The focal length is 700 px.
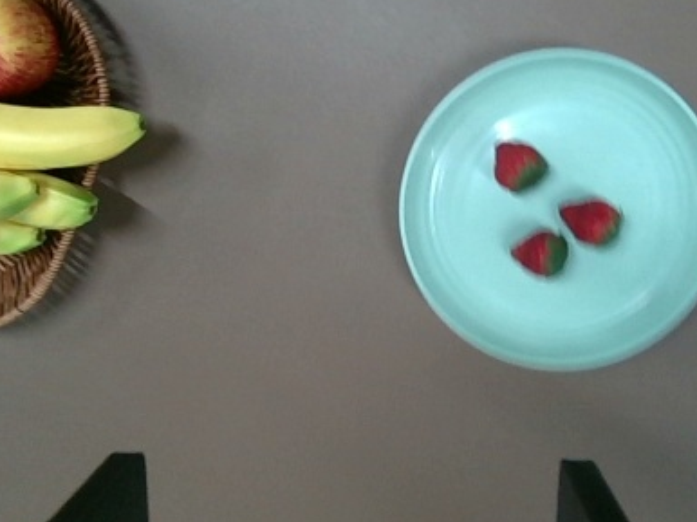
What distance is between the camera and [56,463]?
581mm

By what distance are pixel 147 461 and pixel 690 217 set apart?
43.4 centimetres

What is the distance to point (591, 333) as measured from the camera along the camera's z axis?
445mm

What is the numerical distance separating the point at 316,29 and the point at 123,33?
139 mm

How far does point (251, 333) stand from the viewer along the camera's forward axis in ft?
1.697

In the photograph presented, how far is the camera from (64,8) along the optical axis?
46.5 centimetres

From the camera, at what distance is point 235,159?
0.493 meters

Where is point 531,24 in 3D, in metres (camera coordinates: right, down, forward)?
(0.116, -0.150, 0.430)

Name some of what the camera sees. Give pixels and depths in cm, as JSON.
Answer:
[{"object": "plate", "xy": [645, 118], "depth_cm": 41.5}]

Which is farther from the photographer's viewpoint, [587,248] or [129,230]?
[129,230]

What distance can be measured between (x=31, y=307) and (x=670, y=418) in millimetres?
475

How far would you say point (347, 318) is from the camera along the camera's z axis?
19.61 inches

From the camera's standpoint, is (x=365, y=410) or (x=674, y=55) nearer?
(x=674, y=55)

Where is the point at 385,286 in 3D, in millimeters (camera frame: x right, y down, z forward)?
(26, 17, 487)

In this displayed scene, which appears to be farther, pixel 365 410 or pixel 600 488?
pixel 365 410

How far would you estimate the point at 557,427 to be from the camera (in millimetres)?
478

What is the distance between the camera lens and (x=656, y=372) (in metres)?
0.455

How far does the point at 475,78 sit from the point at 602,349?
19.0 cm
